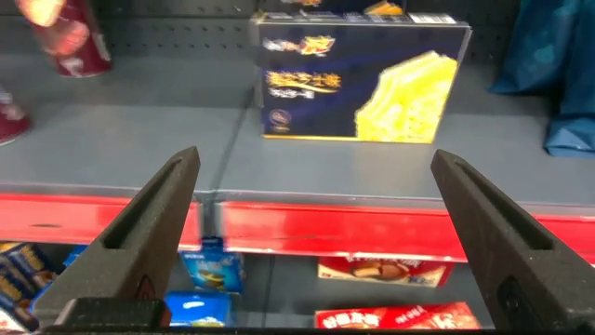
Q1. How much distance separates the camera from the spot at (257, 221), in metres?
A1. 0.247 m.

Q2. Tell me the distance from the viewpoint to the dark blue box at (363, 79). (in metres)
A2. 0.269 m.

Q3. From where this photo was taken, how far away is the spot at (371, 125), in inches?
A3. 11.7 in.

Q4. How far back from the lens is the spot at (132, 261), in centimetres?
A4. 7.1 cm.

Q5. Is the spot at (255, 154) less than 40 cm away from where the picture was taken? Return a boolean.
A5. True

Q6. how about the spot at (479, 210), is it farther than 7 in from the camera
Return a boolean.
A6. False

